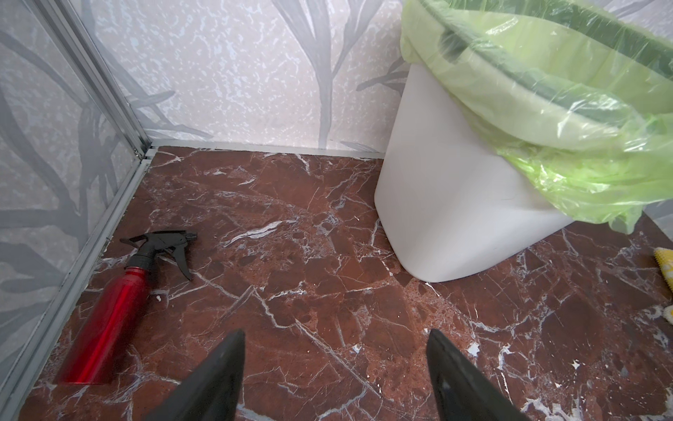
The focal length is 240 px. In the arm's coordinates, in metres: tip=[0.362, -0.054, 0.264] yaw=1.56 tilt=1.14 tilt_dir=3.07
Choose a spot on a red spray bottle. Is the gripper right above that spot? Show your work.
Red spray bottle: pixel (101, 342)
Spot straight below the gripper: (305, 391)
Gap right in the picture ≈ -0.228 m
Gap up in the picture ≈ 0.039 m
Picture right, in the arm's axes = (cos(yaw), sin(yaw)) = (cos(1.56), sin(1.56)) = (0.011, 1.000)
Picture up, in the arm's axes = (-sin(yaw), cos(yaw)) = (-1.000, 0.011)
Move = gap right × picture right + gap up × picture up = -0.228 × (0.011, 1.000) + 0.039 × (-1.000, 0.011) = (-0.042, -0.228) m
New position = tip + move = (0.362, -0.054) + (-0.042, -0.228) = (0.320, -0.282) m
Length of the move = √((-0.042)² + (-0.228)²) = 0.232 m
Lined up (within 0.02 m)? 0.232 ≥ 0.02, so no
